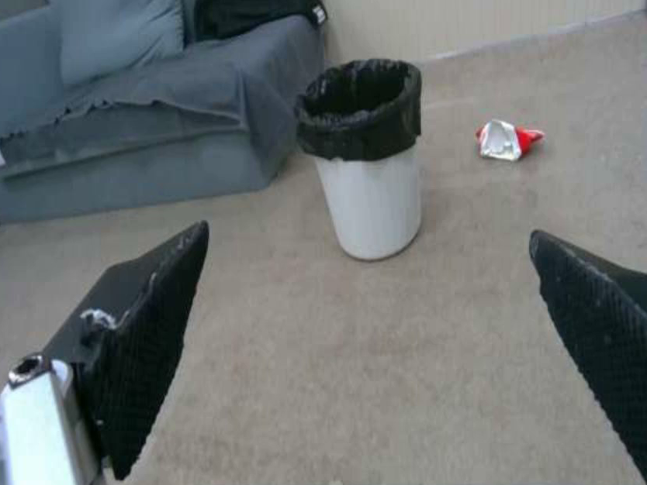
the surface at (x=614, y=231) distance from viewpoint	69 centimeters
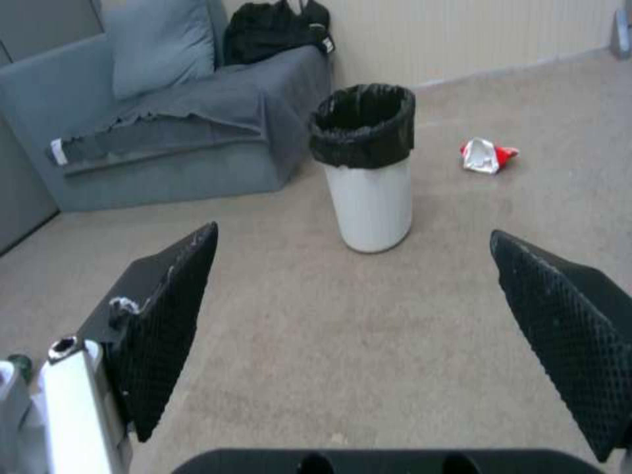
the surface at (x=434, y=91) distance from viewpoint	151 centimeters
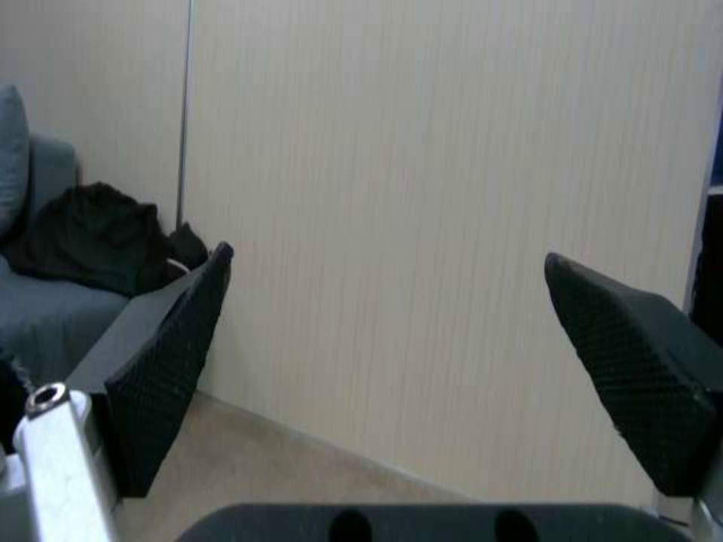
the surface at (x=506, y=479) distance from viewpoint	90 centimeters
